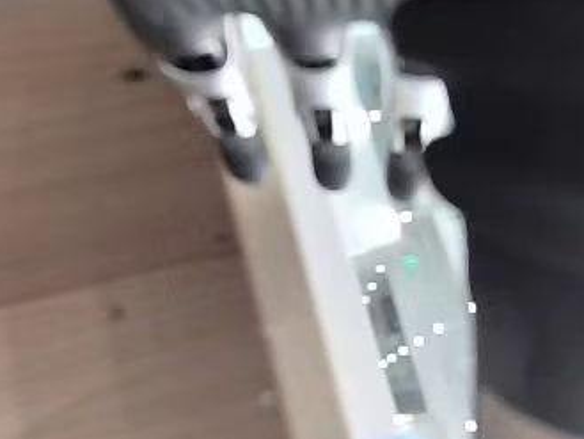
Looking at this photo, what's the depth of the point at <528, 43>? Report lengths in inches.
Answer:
Maybe 1.8 in.
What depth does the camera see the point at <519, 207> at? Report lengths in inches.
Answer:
It's 1.9 in away.
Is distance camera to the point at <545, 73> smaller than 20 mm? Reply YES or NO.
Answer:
NO.
